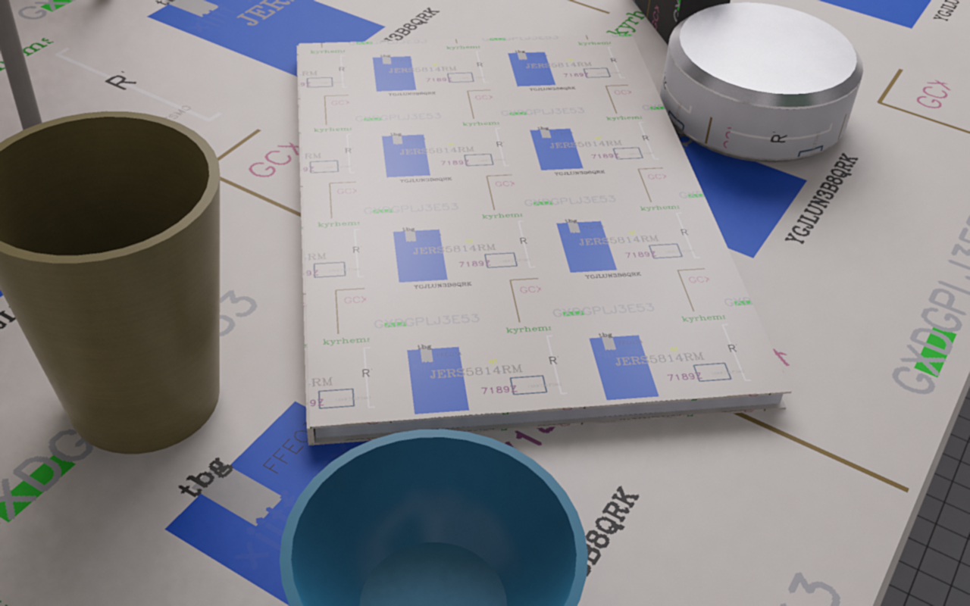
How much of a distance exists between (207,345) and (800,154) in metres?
0.273

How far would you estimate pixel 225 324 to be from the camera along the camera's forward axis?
0.400 m

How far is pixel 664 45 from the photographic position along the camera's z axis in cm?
55.7

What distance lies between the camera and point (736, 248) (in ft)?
1.457

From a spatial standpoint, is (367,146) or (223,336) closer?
(223,336)

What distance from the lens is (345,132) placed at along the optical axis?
0.474 m

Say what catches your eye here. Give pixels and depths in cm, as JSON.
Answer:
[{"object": "can", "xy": [760, 82], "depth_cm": 47.0}]

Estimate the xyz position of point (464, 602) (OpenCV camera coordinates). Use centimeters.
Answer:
(-0.6, 8.5, 31.8)

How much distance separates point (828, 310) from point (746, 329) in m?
0.043

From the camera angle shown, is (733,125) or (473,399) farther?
(733,125)

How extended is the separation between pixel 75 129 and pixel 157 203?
3.3 cm

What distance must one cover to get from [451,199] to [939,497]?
52.11 inches

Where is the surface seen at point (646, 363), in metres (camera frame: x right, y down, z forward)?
(0.055, 0.021, 0.383)

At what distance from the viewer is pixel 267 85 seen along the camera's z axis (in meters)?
0.514

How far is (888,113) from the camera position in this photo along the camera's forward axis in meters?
0.521

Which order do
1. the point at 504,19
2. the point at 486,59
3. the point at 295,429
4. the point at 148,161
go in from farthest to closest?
the point at 504,19, the point at 486,59, the point at 295,429, the point at 148,161

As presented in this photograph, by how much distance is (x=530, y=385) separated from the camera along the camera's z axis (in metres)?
0.373

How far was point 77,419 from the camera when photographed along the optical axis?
34.8 cm
